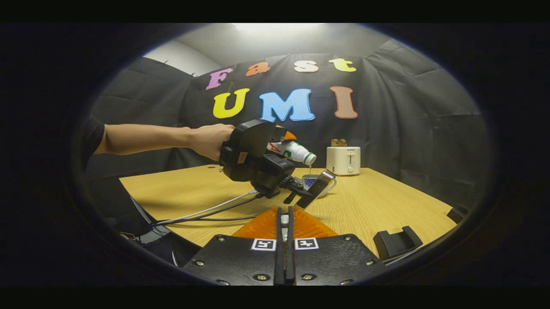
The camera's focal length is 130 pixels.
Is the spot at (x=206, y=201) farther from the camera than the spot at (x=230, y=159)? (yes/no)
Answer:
Yes.
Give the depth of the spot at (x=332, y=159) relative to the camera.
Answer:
About 24.1 inches.
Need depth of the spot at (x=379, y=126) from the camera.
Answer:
About 25.5 inches.
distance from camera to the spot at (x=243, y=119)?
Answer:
About 33.9 inches.
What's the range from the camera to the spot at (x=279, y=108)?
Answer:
About 31.3 inches.
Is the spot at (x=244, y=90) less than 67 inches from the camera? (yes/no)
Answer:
Yes.
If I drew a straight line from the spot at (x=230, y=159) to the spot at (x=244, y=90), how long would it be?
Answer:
About 36.7 inches.
